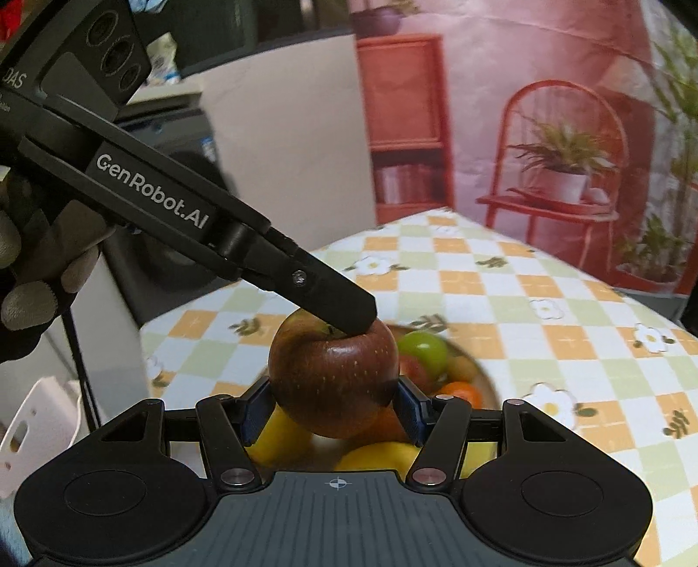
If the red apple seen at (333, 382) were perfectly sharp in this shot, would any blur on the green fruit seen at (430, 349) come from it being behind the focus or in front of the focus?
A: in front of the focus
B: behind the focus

B

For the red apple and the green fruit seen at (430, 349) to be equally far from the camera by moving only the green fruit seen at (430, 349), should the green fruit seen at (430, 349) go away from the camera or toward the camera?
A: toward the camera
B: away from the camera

A

